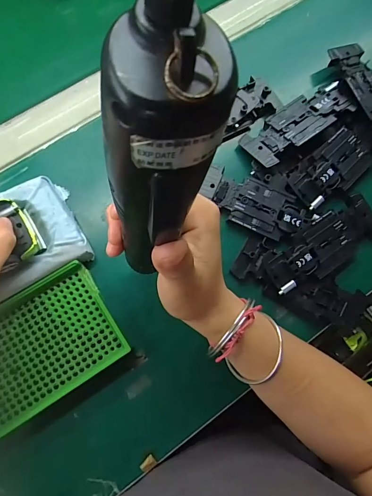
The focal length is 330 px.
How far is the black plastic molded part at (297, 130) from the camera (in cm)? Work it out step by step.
Edges: (250, 155), (342, 92)
Physical size ≈ 11.2 cm
Apparent size = √((342 - 250)² + (155 - 92)²) = 112 px
Distance from the camera = focal length × physical size / apparent size = 330 × 11.2 / 112 = 33.0 cm
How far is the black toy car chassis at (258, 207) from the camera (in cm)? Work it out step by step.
Edges: (210, 166), (318, 216)
Physical size ≈ 11.5 cm
Apparent size = √((318 - 210)² + (216 - 166)²) = 119 px
Distance from the camera = focal length × physical size / apparent size = 330 × 11.5 / 119 = 31.9 cm
